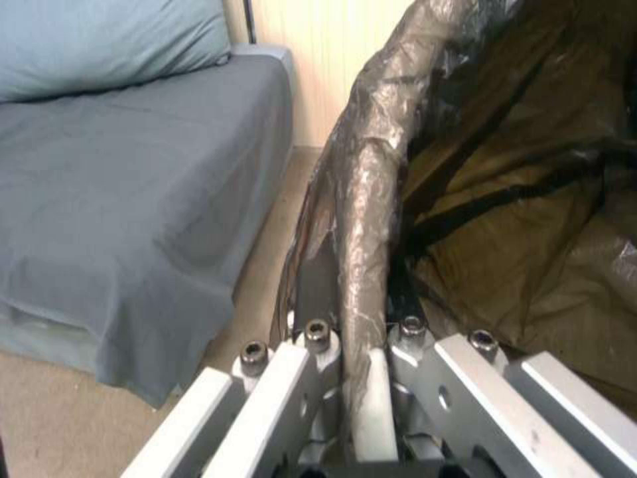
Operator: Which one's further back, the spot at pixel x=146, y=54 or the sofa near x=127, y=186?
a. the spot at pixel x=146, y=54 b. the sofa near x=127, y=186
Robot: a.
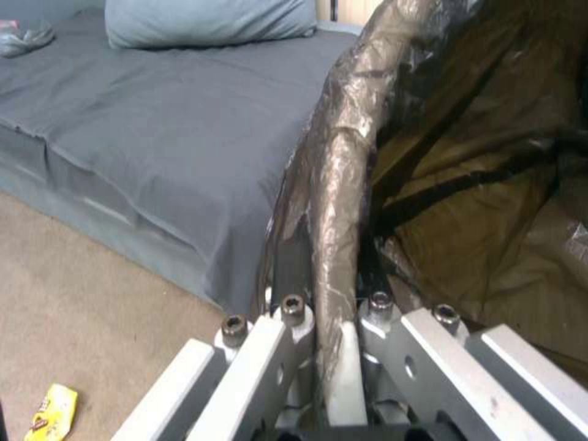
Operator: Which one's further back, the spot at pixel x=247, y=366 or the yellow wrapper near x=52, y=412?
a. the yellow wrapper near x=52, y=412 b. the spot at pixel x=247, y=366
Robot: a.
